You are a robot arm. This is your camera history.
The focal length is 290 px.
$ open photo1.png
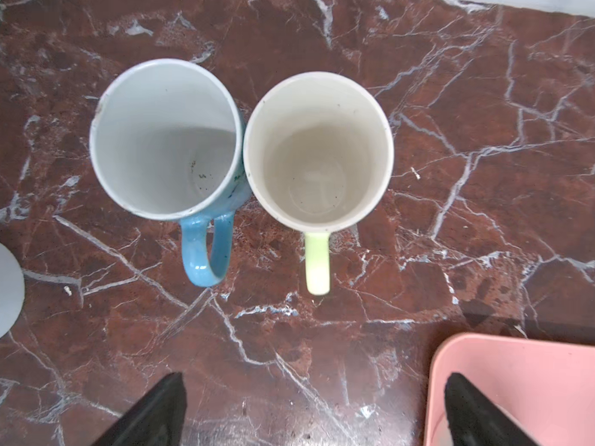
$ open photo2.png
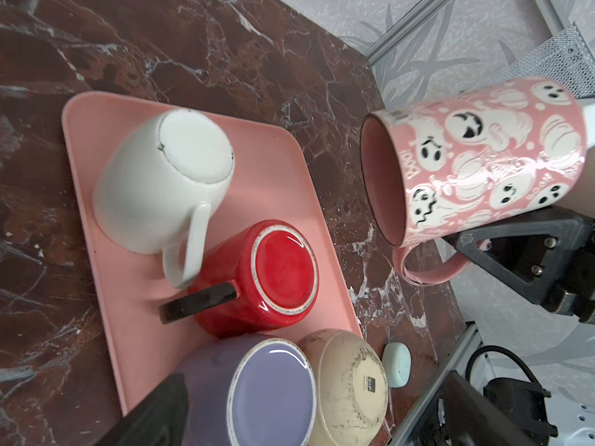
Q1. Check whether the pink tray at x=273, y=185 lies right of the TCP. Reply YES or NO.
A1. NO

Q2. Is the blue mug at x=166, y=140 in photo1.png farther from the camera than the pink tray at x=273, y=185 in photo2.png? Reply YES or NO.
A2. NO

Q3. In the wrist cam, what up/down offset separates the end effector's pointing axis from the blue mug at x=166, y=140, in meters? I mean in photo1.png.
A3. up: 0.047

